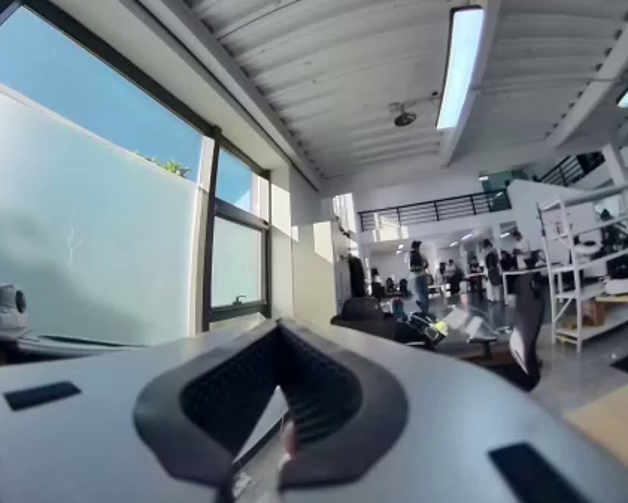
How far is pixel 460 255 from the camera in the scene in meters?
5.09

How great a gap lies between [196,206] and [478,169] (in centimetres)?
340.6

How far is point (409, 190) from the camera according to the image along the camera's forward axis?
553.8 centimetres

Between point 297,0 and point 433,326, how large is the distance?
8.993 ft

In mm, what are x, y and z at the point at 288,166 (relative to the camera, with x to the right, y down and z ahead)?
(-267, -930, 2346)

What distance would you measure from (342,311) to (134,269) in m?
1.48

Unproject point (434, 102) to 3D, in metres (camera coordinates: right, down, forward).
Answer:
(1.235, -1.379, 1.802)

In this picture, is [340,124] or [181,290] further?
[340,124]

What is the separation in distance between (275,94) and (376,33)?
945 millimetres

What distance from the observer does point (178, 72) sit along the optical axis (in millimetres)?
961

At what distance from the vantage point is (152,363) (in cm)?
6.4

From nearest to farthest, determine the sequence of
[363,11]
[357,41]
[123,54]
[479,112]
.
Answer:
[123,54], [363,11], [357,41], [479,112]

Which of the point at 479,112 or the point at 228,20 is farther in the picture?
the point at 479,112

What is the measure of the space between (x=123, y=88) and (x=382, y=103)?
2.11 m

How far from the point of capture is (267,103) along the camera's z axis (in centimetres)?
166.5

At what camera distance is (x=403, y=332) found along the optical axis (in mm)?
2118

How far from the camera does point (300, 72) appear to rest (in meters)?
1.39

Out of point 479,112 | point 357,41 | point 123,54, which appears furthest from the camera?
point 479,112

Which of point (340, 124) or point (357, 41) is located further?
point (340, 124)

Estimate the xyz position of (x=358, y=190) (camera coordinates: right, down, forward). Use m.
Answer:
(0.663, -0.867, 3.188)

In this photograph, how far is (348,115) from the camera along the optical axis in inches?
77.20

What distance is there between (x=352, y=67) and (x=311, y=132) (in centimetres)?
88.0

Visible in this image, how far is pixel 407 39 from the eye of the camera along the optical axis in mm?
1133
